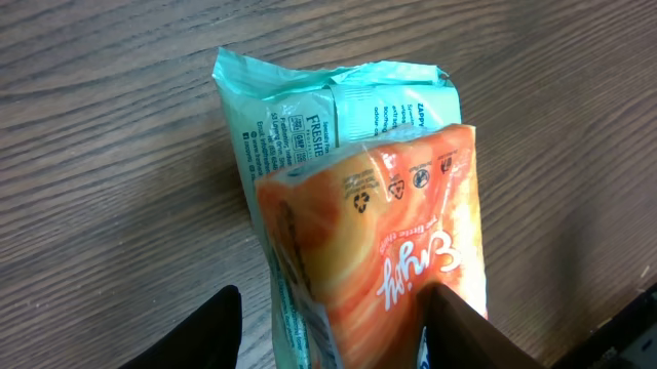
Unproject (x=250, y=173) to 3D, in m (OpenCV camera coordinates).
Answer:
(-0.022, -0.003, 0.095)

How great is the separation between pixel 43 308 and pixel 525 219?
1.084 feet

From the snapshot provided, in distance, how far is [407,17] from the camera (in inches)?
8.54

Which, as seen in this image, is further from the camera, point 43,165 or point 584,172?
point 584,172

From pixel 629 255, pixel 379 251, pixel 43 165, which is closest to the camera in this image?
pixel 379 251

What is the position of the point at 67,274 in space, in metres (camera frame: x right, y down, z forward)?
(-0.135, 0.046, 0.169)

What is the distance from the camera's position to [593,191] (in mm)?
305

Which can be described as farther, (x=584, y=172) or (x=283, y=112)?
(x=584, y=172)

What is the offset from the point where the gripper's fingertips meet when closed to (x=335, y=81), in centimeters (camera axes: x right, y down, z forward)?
(0.3, -6.4, 0.1)

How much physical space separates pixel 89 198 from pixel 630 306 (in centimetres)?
48.5

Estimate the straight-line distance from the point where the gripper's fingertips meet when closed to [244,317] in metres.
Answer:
0.130

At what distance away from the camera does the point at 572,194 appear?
29.5 centimetres

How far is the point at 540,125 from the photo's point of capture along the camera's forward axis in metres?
0.271

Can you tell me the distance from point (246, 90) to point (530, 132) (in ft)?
0.838

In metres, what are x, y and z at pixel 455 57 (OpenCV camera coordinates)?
(0.089, -0.090, 0.234)

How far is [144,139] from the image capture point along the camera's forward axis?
0.174 metres

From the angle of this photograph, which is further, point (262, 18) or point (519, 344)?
point (519, 344)

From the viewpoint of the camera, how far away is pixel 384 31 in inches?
8.37

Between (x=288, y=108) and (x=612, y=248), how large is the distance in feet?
1.256

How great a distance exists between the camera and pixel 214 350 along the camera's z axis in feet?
0.248

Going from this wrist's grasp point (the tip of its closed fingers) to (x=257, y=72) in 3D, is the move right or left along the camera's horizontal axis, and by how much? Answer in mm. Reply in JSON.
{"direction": "left", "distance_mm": 19}

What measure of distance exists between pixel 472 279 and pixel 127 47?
0.185 m

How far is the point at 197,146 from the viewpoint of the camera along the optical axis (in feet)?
0.600

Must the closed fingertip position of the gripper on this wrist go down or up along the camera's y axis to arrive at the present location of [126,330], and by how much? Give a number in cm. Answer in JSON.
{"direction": "down", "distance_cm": 4.7}

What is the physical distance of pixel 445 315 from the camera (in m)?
0.073

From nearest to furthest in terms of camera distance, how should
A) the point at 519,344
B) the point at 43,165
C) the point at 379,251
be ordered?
the point at 379,251 < the point at 43,165 < the point at 519,344

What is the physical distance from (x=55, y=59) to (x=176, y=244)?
107 millimetres
